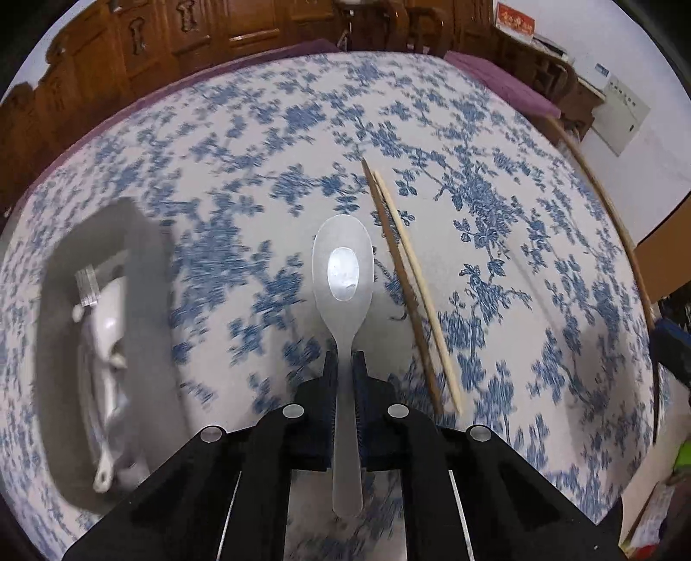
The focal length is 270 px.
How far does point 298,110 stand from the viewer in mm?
255

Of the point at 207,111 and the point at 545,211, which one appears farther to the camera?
the point at 207,111

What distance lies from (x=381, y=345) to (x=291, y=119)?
255mm

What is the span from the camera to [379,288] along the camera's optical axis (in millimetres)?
167

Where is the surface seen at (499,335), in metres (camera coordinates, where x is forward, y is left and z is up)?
(0.156, -0.104, -0.028)

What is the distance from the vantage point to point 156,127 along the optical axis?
263 millimetres

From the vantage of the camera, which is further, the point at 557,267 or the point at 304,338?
the point at 557,267

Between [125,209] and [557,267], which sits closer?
[125,209]

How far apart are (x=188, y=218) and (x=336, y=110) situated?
20.4 centimetres

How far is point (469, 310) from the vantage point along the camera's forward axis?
0.530 ft

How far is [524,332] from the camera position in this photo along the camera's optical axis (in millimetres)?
157

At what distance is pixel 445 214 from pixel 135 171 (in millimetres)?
347

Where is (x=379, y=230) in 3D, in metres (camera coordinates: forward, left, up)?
(0.185, -0.024, 0.045)

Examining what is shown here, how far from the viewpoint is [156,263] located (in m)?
0.148

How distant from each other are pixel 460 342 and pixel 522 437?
0.083 metres

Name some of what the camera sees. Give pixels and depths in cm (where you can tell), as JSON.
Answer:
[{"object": "white ceramic spoon", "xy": [108, 341]}, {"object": "tablecloth", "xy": [242, 130], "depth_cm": 23.9}]

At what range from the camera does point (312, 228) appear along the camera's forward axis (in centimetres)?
18.4

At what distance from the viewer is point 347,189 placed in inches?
7.88
